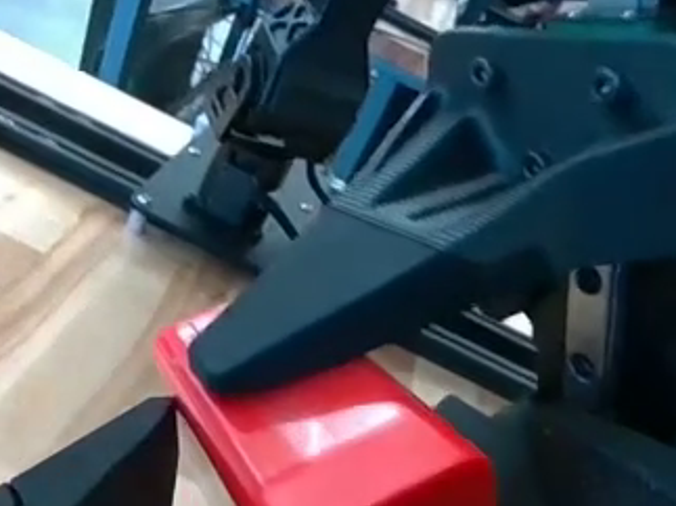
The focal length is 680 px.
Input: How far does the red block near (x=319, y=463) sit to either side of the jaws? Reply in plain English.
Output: With respect to the gripper tips, the lateral displacement of the red block near (x=319, y=463) is 0.007 m left.
